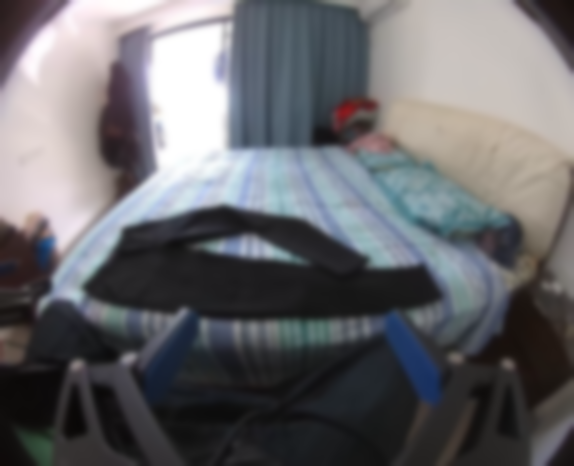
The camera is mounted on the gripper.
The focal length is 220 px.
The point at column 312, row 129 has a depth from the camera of 238cm.
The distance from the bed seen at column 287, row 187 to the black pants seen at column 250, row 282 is 70cm.
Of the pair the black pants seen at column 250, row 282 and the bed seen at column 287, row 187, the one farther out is the bed.
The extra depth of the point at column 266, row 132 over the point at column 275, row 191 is 143cm.
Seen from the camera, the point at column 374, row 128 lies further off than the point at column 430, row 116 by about 119cm.
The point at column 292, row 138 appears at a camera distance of 242cm.
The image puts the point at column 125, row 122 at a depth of 172cm.
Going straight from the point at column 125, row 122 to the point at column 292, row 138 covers 204cm.
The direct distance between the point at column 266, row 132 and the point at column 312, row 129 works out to 56cm.
